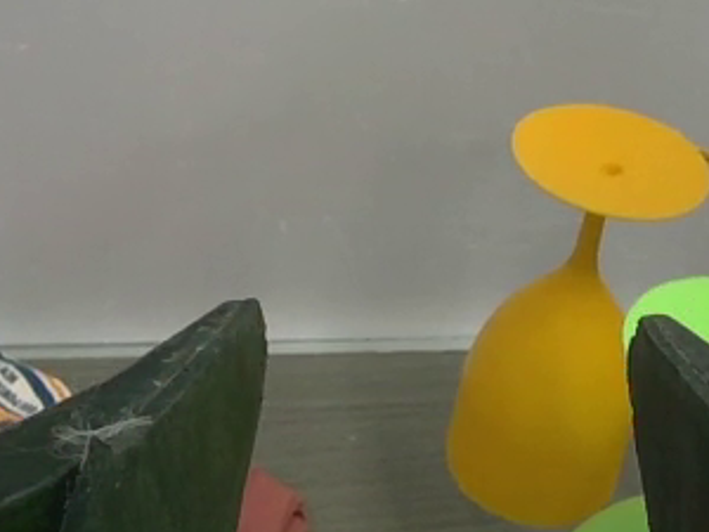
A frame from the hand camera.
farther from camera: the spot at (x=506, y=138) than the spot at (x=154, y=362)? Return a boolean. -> True
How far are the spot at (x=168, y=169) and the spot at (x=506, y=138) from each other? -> 0.197 m.
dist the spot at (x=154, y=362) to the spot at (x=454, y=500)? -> 0.427 m.
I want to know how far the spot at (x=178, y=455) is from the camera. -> 0.109 m.
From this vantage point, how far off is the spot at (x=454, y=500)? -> 0.521 m.
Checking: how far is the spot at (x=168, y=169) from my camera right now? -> 0.535 m.
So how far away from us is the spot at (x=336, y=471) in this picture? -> 0.529 m.
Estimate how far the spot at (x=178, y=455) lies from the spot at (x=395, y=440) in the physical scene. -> 0.450 m.
